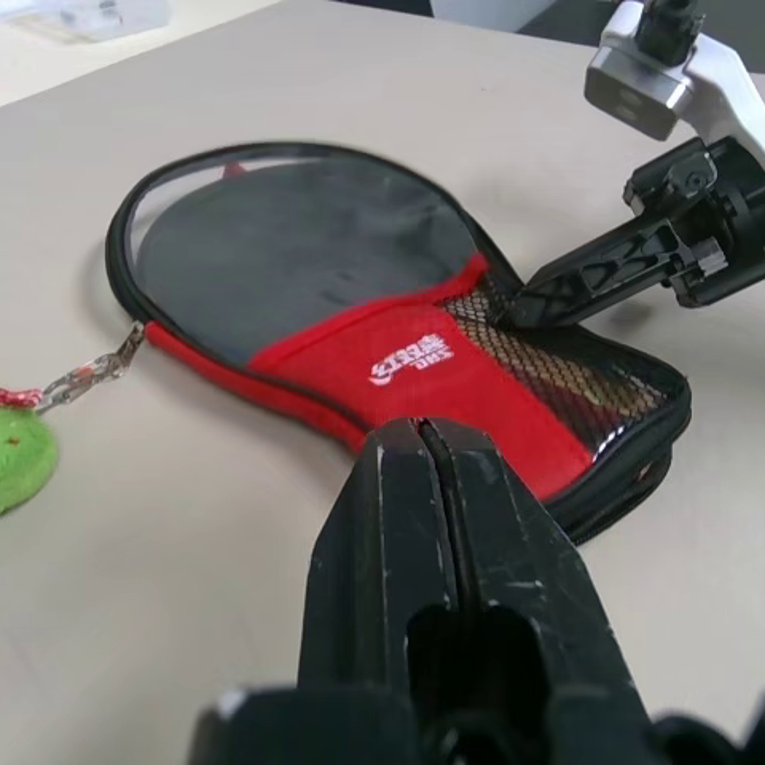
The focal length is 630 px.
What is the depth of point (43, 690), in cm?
17.4
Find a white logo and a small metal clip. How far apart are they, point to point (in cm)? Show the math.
White logo: pixel (427, 351), depth ≈ 24.7 cm
Small metal clip: pixel (105, 367), depth ≈ 26.3 cm
Offset in the image plane ≈ 13.3 cm
Depth offset = 26.3 - 24.7 = 1.6 cm
Total distance = sqrt(offset in the image plane^2 + depth offset^2) = sqrt(13.3^2 + 1.6^2) = 13.4 cm
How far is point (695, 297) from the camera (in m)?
0.237
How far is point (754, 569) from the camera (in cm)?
20.9
